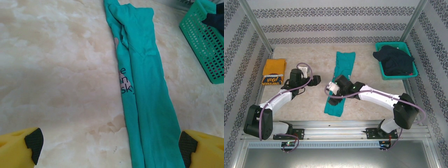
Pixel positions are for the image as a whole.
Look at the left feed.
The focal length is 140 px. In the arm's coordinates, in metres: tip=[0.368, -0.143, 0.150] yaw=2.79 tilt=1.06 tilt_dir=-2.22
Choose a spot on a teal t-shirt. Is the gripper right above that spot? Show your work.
Teal t-shirt: pixel (147, 87)
Going straight down, the gripper lands at: (66, 150)
Offset right in the image ~ 0.158 m
Offset up in the image ~ 0.139 m
Image right, in the arm's axes = (cos(yaw), sin(yaw)) = (cos(2.79), sin(2.79)) = (-0.939, 0.344)
Image up, in the arm's axes = (-sin(yaw), cos(yaw)) = (-0.344, -0.939)
Move = offset right * image right + offset up * image up = 0.158 * (-0.939, 0.344) + 0.139 * (-0.344, -0.939) = (-0.196, -0.076) m
New position = tip + move = (0.368, -0.143) + (-0.196, -0.076) = (0.172, -0.219) m
Length of the move = sqrt((-0.196)**2 + (-0.076)**2) = 0.210 m
Lined up (within 0.02 m)? 0.210 >= 0.02, so no
